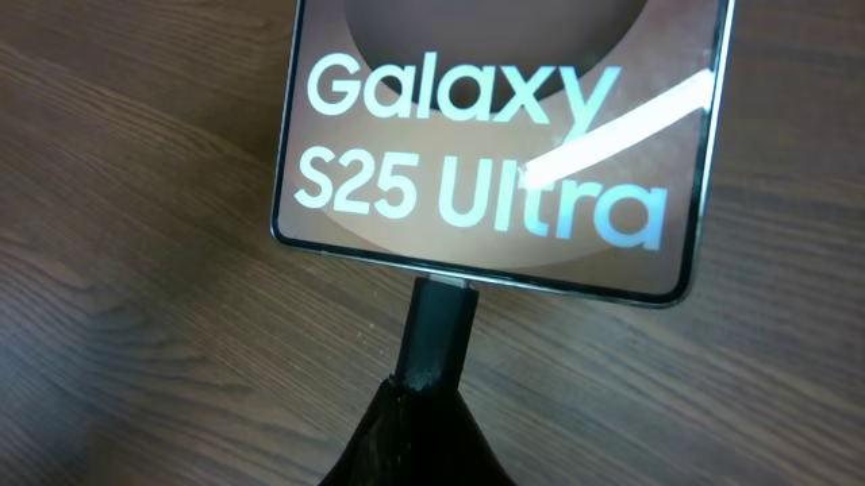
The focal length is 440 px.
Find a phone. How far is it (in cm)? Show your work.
Location: (500, 122)
Edges: (286, 101), (711, 155)
Apparent size = sqrt((711 - 286)^2 + (155 - 101)^2) = 428 px
Physical size: about 7.5 cm
Depth = focal length * physical size / apparent size = 440 * 7.5 / 428 = 7.7 cm
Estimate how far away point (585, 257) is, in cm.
7.0
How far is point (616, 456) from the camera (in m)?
0.254
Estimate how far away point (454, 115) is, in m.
0.077
